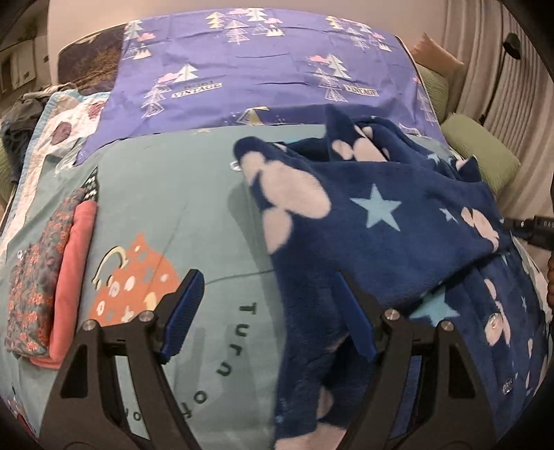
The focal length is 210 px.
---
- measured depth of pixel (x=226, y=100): 515 millimeters
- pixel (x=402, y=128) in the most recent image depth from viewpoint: 635 millimeters
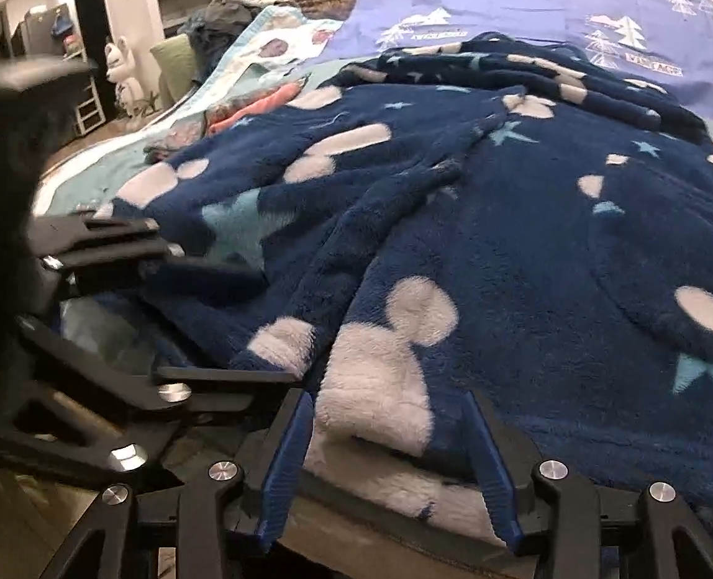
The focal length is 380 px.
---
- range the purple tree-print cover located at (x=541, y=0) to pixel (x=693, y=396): 1210 millimeters
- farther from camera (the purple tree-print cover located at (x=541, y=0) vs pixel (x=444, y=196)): the purple tree-print cover located at (x=541, y=0)
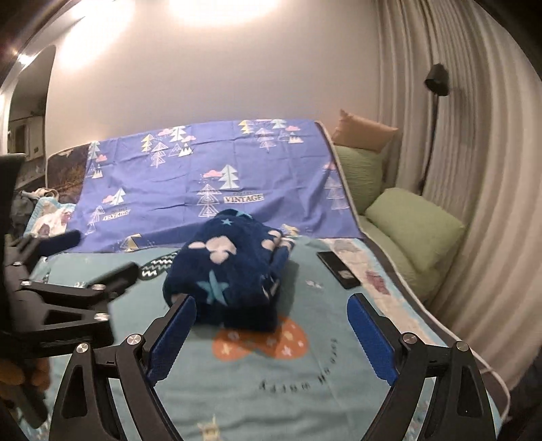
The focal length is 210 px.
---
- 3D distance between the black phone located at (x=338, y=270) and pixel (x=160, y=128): 1221 millimeters
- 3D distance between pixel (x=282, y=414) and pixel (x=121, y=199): 1009 millimeters
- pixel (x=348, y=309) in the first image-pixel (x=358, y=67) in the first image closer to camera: pixel (x=348, y=309) in the first image
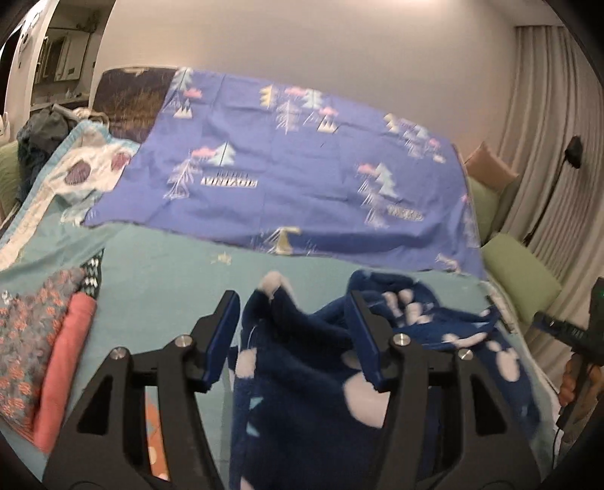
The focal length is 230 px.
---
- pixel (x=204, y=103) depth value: 757 millimeters
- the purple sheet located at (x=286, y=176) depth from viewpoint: 676 millimeters
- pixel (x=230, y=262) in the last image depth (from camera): 351 millimeters
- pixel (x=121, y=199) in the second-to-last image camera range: 786 millimeters
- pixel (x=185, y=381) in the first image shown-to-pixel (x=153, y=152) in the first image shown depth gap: 213 millimeters
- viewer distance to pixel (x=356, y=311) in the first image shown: 78 millimeters
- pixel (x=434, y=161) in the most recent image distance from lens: 927 millimeters
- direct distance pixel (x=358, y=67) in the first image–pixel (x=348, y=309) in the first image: 963 millimeters
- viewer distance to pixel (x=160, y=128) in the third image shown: 1011 millimeters
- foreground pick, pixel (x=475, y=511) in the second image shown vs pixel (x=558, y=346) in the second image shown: pixel (x=475, y=511) in the second image shown
